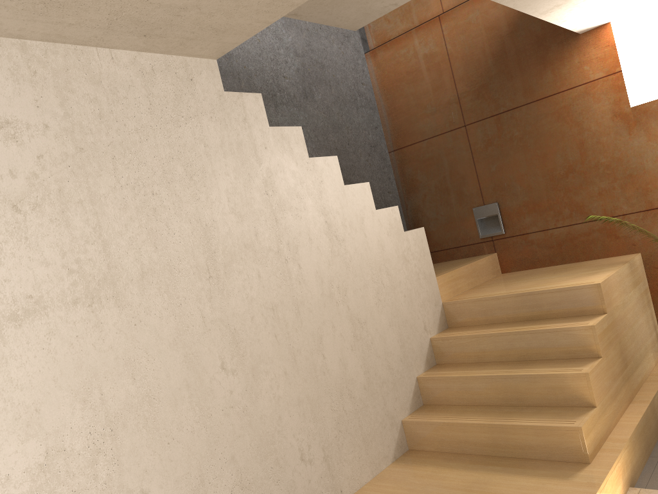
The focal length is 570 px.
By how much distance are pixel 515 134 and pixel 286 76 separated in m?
1.83

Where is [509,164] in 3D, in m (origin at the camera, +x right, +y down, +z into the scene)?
(1.43, -0.65, 4.51)

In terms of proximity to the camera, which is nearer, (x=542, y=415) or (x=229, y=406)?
(x=229, y=406)

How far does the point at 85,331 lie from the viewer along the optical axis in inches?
83.1

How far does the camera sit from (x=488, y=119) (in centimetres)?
456

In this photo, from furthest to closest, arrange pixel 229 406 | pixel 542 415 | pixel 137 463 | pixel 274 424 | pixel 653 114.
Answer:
pixel 653 114 → pixel 542 415 → pixel 274 424 → pixel 229 406 → pixel 137 463

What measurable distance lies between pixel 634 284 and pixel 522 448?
154cm

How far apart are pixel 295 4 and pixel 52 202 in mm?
1266

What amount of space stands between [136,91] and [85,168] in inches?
17.5

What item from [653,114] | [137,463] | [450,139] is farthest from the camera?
[450,139]

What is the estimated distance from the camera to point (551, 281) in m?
3.72

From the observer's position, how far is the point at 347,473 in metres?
2.99

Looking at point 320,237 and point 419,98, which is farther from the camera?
point 419,98

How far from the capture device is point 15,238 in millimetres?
1988

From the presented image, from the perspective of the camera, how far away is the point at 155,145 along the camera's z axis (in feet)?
8.11

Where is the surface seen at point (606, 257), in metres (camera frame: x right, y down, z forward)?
(2.03, 0.08, 4.16)

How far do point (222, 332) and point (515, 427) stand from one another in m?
1.58

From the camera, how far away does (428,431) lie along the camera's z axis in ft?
10.8

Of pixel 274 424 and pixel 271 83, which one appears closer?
pixel 274 424

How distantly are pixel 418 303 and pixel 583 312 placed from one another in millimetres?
990

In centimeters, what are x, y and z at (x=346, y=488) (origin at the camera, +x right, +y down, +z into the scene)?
(9, 125, 296)

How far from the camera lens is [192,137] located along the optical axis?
8.61 ft

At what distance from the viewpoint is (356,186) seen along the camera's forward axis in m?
3.47
